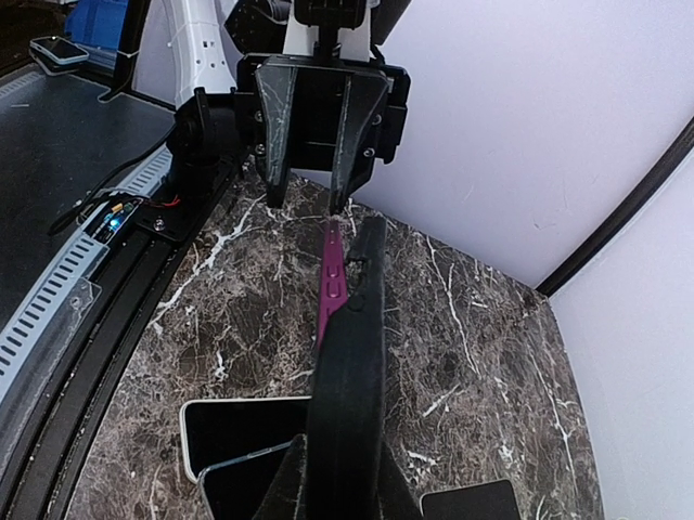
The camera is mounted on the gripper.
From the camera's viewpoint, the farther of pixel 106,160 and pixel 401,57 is pixel 401,57.
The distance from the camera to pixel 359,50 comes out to 19.4 centimetres.
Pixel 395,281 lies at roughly 54.7 centimetres from the camera.
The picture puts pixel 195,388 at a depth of 31.2 centimetres.
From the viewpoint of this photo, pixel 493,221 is 71.4 centimetres away.
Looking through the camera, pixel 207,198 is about 47.6 centimetres away.
